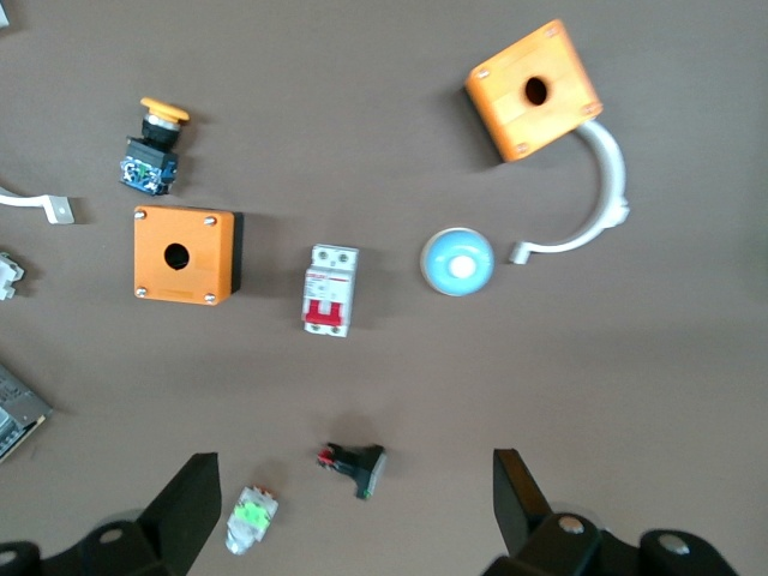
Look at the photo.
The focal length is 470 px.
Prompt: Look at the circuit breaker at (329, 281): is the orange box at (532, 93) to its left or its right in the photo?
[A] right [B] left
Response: [A] right

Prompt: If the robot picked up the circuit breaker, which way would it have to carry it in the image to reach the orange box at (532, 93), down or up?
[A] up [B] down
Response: [A] up

